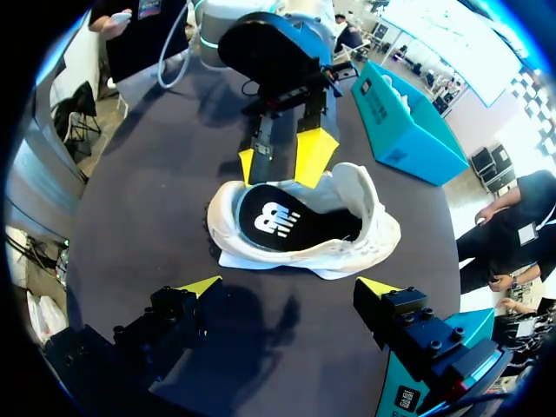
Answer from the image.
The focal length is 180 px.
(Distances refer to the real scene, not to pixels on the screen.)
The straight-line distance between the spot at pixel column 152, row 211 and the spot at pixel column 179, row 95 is 32 centimetres.
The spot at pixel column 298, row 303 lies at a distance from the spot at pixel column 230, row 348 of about 12 centimetres.
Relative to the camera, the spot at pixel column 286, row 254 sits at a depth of 17 centimetres.
